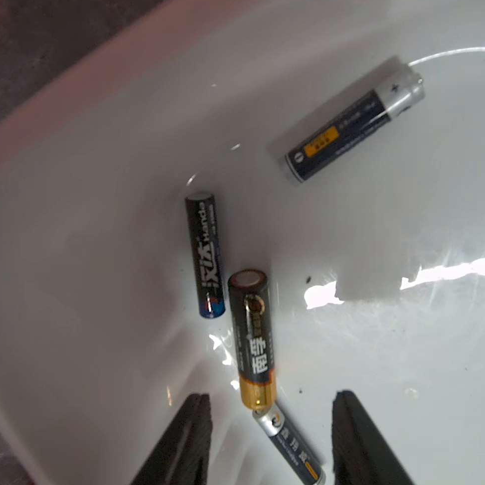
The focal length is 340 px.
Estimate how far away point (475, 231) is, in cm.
10.2
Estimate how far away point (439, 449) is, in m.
0.13
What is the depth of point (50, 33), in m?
0.11
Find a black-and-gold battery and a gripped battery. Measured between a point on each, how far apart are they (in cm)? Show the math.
Black-and-gold battery: pixel (248, 281), depth ≈ 11.5 cm
Gripped battery: pixel (278, 427), depth ≈ 13.5 cm
Offset in the image plane ≈ 5.9 cm
Depth offset = 13.5 − 11.5 = 2.0 cm
Distance = √(offset in the image plane² + depth offset²) = √(5.9² + 2.0²) = 6.2 cm
